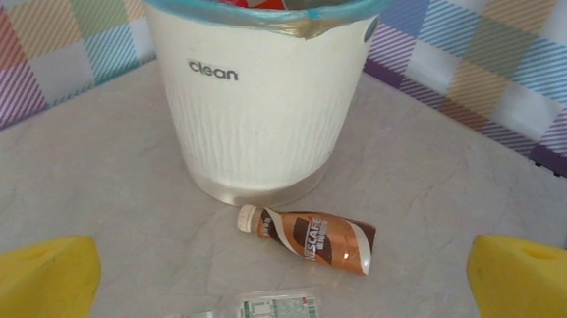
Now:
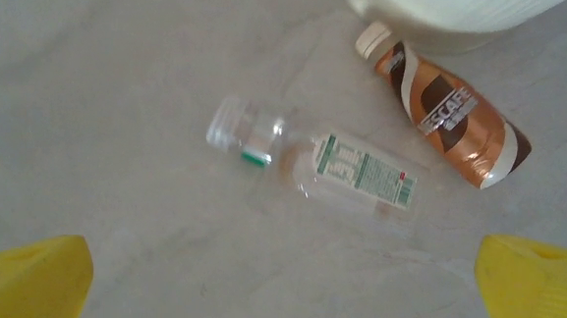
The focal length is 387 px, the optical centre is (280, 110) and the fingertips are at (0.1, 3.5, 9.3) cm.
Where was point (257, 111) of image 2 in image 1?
[189, 316]
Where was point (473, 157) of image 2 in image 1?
[346, 257]
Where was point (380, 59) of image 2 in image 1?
[258, 227]
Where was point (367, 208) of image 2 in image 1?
out of view
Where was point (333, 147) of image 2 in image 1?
[249, 309]
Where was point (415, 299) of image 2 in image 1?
out of view
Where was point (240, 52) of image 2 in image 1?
[161, 280]
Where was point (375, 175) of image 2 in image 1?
[287, 311]
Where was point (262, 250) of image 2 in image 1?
out of view
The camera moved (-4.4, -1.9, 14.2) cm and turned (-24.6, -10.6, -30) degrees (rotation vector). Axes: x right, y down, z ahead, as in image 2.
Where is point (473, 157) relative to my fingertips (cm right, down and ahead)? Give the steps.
In image 1: (346, 257)
Lens distortion: small
With the camera's turn undone = (346, 257) rotated by (24.6, 10.6, 30) degrees = (374, 123)
Shift in x = 374 - 473 = -99 px
Pixels from centre = 374 - 280 = 94 px
Depth = (focal length * move right - pixels from centre * move ahead) / shift = (387 * (-4.4) - 94 * 14.2) / (-99) = (-1702.8 - 1334.8) / (-99) = -3037.6 / (-99) = 30.7 cm
Right of the camera ≈ 15.5 cm
Down from the camera ≈ 3.8 cm
Offset = (right, down, depth) - fingertips = (15.5, 3.8, 30.7) - (0.1, 3.5, 9.3) = (15.4, 0.3, 21.4) cm
Between the fingers? no
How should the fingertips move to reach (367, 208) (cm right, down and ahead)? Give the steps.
In image 1: out of view, so can't triangulate
Depth ≈ 27.6 cm
Right of the camera = (x - centre x) * depth / focal length = (367 - 280) * 27.6 / 387 = 6.2 cm
Down from the camera = (y - centre y) * depth / focal length = (208 - 110) * 27.6 / 387 = 7.0 cm
Offset = (right, down, depth) - fingertips = (6.2, 7.0, 27.6) - (0.1, 3.5, 9.3) = (6.1, 3.5, 18.3) cm
Between the fingers? no
